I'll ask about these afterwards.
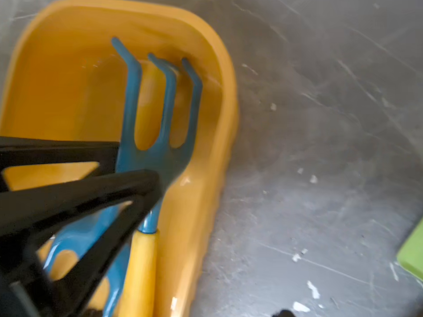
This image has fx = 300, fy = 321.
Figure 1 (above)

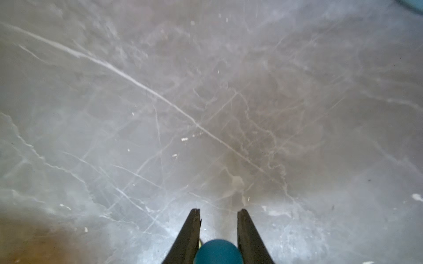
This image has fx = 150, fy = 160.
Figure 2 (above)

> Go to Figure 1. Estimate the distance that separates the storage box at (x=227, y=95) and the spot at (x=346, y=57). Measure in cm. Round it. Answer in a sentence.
It comes to 10 centimetres.
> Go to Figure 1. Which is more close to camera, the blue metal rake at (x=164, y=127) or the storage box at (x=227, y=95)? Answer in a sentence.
The storage box is nearer the lens.
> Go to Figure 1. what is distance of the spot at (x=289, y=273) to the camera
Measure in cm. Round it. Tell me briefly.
About 21 centimetres.
